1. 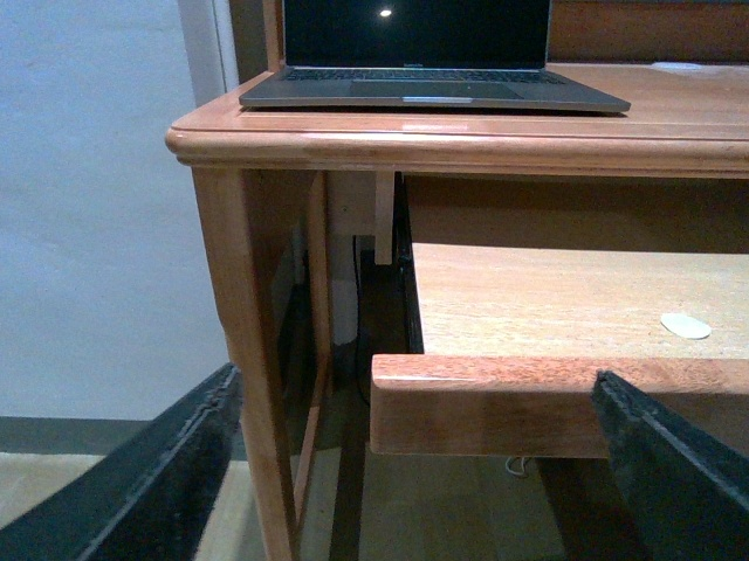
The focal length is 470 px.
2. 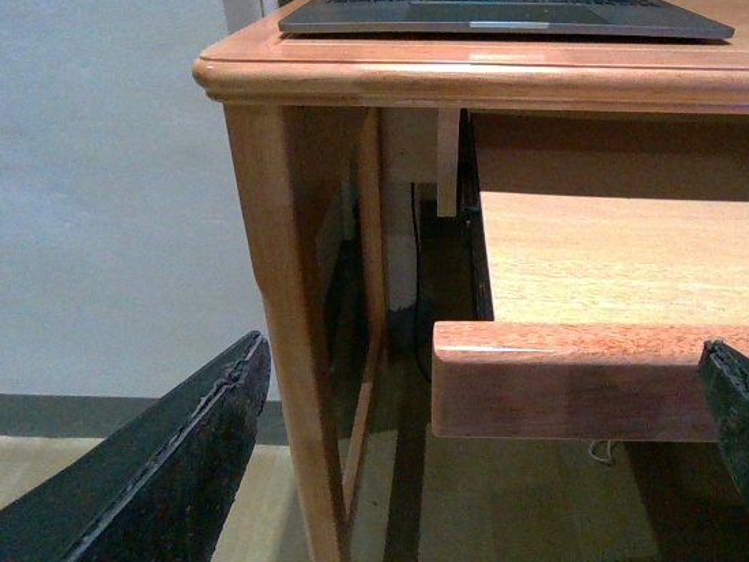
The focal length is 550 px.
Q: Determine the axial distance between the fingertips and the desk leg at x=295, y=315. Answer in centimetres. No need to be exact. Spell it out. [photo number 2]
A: twenty-five centimetres
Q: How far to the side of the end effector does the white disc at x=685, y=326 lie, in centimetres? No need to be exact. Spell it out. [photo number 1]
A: right: sixteen centimetres
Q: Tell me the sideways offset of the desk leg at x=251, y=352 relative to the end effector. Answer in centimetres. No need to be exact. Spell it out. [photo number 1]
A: left: twelve centimetres
